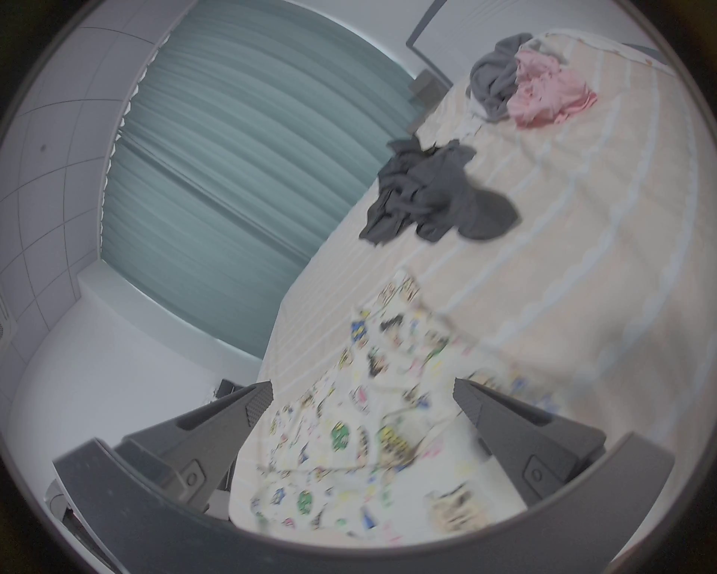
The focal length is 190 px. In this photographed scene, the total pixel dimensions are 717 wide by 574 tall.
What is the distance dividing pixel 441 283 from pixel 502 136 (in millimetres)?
375

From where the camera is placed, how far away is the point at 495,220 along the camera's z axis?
199 millimetres

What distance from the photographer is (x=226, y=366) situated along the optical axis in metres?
1.96

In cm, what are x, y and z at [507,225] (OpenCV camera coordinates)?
(18.5, -7.6, 19.8)

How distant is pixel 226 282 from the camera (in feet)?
5.60

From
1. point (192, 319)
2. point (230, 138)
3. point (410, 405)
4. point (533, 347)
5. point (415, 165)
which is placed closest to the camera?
point (533, 347)

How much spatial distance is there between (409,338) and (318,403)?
0.783ft

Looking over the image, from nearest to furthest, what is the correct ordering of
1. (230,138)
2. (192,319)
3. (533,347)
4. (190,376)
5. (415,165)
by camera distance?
(533,347) < (415,165) < (230,138) < (190,376) < (192,319)

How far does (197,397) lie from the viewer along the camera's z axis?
62.08 inches

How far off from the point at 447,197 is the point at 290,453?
0.55m

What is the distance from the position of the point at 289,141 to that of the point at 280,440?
1.64 m

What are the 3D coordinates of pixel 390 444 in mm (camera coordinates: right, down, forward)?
(33, 164, 167)

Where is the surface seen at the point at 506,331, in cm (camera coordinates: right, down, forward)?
(14.5, 4.4, 15.9)

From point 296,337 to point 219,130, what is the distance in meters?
1.60

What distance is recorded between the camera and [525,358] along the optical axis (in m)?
0.13

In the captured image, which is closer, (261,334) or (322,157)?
(322,157)

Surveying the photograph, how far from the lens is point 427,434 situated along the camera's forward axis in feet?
0.53

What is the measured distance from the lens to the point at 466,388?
79mm

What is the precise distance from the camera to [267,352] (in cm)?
101.8

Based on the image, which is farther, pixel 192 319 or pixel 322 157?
pixel 192 319

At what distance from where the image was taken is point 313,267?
1.16 meters

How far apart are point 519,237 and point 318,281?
0.78 meters

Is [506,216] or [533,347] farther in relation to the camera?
[506,216]
